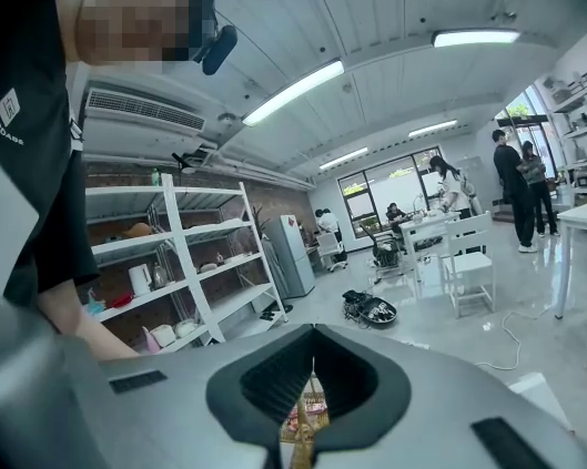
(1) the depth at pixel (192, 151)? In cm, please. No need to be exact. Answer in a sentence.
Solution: The camera sees pixel (192, 151) at a depth of 203 cm.
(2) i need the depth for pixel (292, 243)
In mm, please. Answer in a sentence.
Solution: The distance between the lens and pixel (292, 243) is 3014 mm.
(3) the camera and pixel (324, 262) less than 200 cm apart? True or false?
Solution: False.
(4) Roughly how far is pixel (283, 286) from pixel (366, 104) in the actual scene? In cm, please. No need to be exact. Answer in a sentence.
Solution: The real-world distance between pixel (283, 286) and pixel (366, 104) is approximately 337 cm.
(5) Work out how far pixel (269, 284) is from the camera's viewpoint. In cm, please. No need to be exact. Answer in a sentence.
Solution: From the viewpoint of this photo, pixel (269, 284) is 218 cm away.
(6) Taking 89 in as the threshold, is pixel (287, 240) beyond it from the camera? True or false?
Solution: True.
